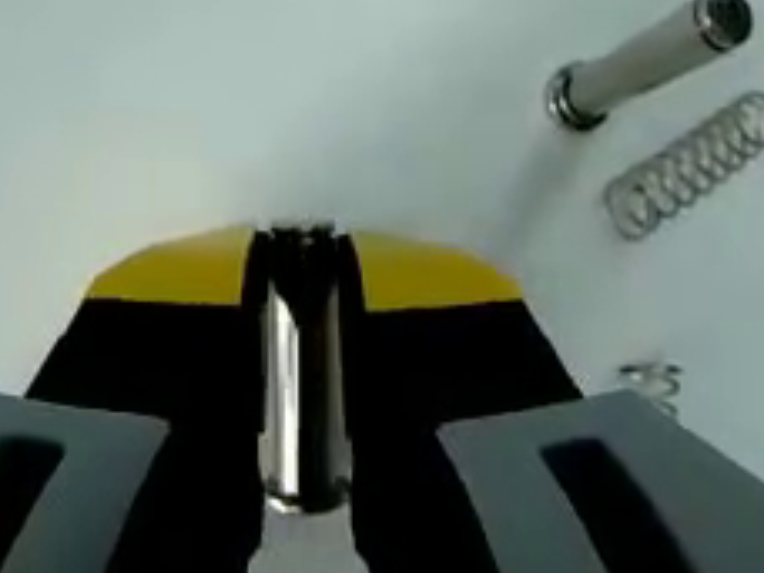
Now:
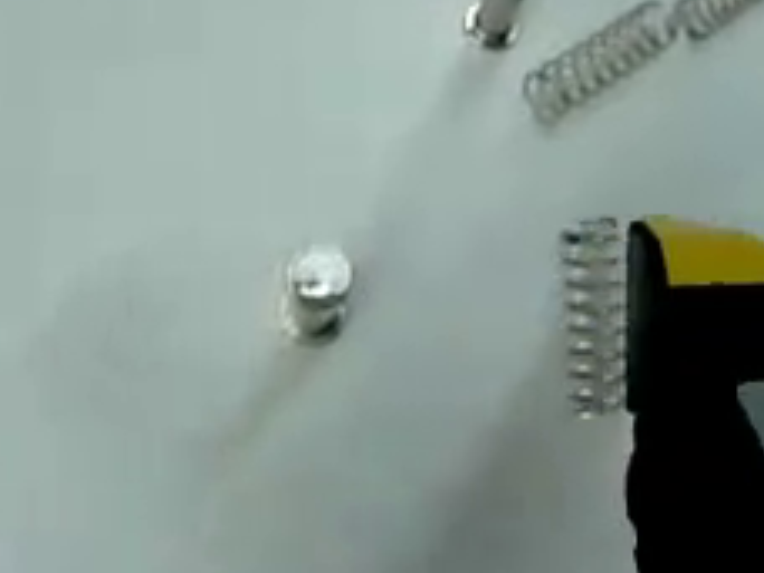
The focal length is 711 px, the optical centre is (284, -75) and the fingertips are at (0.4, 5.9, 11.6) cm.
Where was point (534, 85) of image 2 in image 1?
[619, 193]
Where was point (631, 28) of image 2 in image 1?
[730, 125]
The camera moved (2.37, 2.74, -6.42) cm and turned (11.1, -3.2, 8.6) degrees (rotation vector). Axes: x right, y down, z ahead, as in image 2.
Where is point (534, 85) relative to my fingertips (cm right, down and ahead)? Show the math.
Match in image 1: (619, 193)
Lens distortion: too large to triangulate
Depth ~ 18.7 cm
Right of the camera ~ 7.0 cm
Down from the camera ~ 4.5 cm
From the fingertips = (right, down, depth) - fingertips = (7.0, 4.5, 18.7) - (0.4, 5.9, 11.6) = (6.6, -1.4, 7.1) cm
Between the fingers? no
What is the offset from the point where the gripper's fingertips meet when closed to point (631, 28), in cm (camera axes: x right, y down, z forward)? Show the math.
Match in image 1: (730, 125)
Lens distortion: too large to triangulate
Depth ~ 19.5 cm
Right of the camera ~ 10.5 cm
Down from the camera ~ 3.1 cm
From the fingertips = (right, down, depth) - fingertips = (10.5, 3.1, 19.5) - (0.4, 5.9, 11.6) = (10.1, -2.8, 7.9) cm
Between the fingers? no
